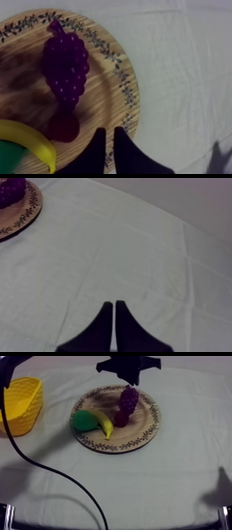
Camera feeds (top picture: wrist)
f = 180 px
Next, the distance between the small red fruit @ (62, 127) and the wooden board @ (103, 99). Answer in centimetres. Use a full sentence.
The straight-line distance between the small red fruit @ (62, 127) and the wooden board @ (103, 99) is 8.3 cm.
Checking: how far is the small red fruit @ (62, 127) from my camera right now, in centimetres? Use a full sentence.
The distance between the camera and the small red fruit @ (62, 127) comes out to 28.0 cm.
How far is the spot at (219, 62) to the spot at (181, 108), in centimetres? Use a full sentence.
In the real scene, the spot at (219, 62) and the spot at (181, 108) are separated by 16.8 cm, point to point.
